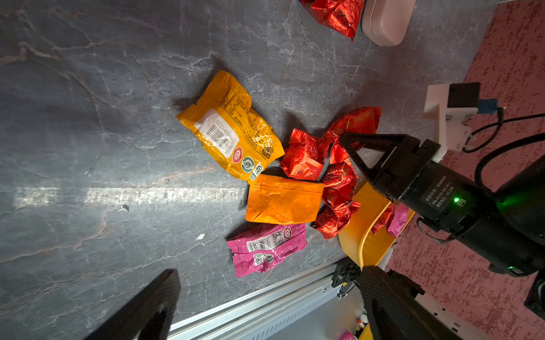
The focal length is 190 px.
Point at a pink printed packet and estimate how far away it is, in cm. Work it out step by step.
Location: (262, 247)
Endpoints: (233, 256), (305, 236)
Apparent size = sqrt((305 - 233)^2 + (256 - 236)^2) = 75 px
True size ≈ 10.1 cm
Distance from the camera = focal length * true size / apparent size = 190 * 10.1 / 75 = 25.6 cm
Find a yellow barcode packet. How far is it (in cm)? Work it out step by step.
Location: (235, 135)
Endpoints: (202, 94), (267, 166)
Apparent size = sqrt((267 - 202)^2 + (166 - 94)^2) = 97 px
True size ≈ 8.9 cm
Distance from the camera = focal length * true size / apparent size = 190 * 8.9 / 97 = 17.4 cm
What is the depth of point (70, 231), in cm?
14.5
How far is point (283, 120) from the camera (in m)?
0.228
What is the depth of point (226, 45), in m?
0.166
